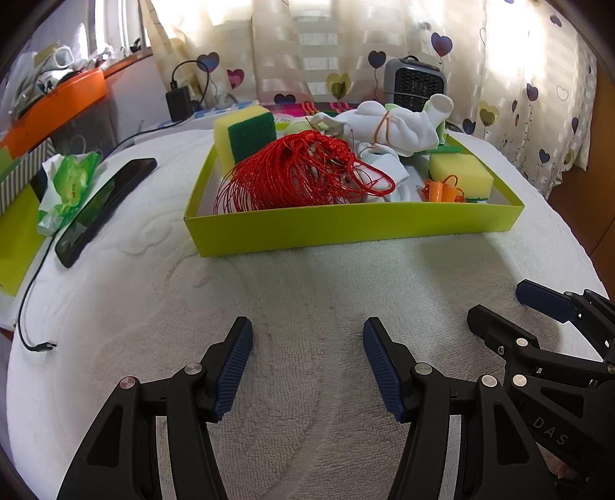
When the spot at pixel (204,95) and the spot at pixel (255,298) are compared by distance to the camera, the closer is the spot at pixel (255,298).
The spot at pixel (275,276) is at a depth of 5.6 in.
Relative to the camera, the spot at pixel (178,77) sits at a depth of 11.8 in.
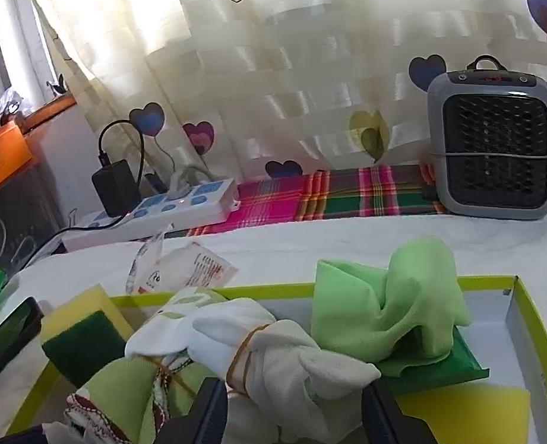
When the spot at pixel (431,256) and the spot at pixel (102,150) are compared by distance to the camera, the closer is the spot at pixel (431,256).
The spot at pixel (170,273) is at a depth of 11.3 in.
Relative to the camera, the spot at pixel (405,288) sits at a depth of 4.7 in.
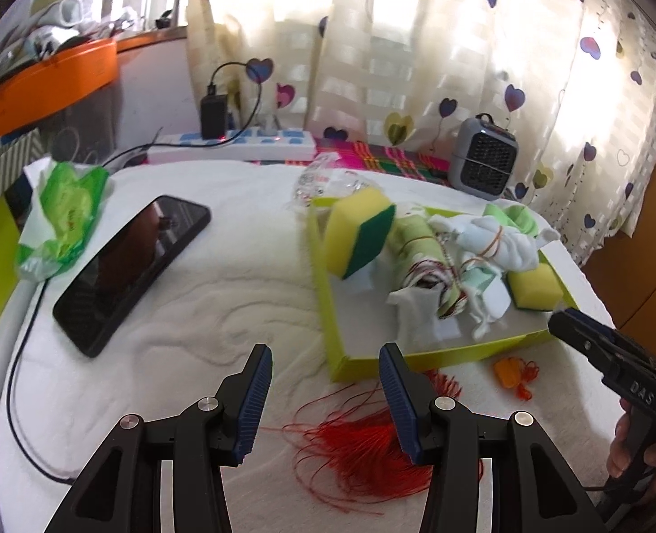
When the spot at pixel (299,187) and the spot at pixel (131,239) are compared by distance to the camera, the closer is the spot at pixel (131,239).
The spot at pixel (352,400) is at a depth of 6.1 in.
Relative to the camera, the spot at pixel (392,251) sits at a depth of 9.3 in.
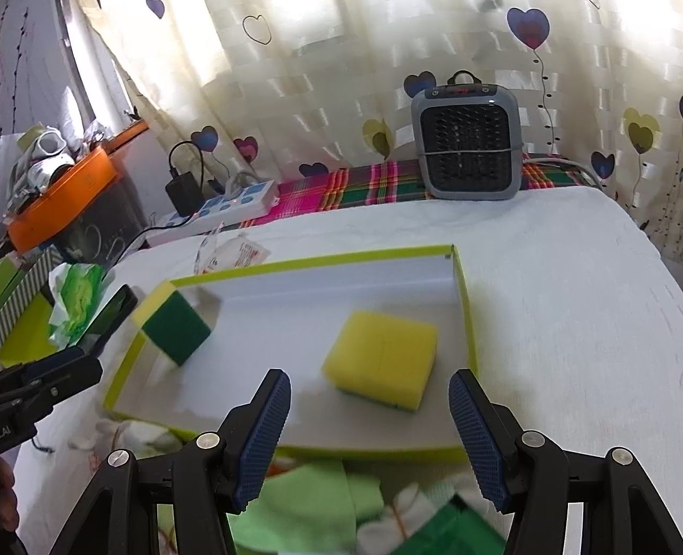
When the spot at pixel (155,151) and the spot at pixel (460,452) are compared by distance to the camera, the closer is the spot at pixel (460,452).
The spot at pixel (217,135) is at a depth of 18.2 in.
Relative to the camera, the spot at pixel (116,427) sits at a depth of 7.0 in.
